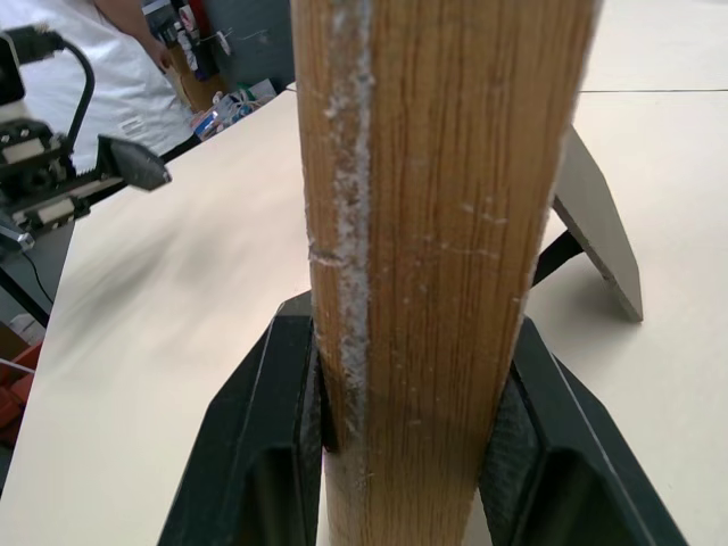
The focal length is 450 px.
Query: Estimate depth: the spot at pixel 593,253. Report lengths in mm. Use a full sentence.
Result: Looking through the camera, the spot at pixel 593,253 is about 119 mm away.
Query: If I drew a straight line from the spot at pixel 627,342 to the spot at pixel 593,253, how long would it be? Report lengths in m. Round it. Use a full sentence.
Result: The spot at pixel 627,342 and the spot at pixel 593,253 are 0.06 m apart.
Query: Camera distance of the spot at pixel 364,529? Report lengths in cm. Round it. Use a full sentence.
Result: From the viewpoint of this photo, the spot at pixel 364,529 is 8 cm away.
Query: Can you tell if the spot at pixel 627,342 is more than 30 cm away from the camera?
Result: No.
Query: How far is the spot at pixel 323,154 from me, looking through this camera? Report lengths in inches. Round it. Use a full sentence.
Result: The spot at pixel 323,154 lies at roughly 2 in from the camera.
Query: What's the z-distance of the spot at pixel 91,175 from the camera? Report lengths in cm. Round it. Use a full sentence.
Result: From the viewpoint of this photo, the spot at pixel 91,175 is 28 cm away.
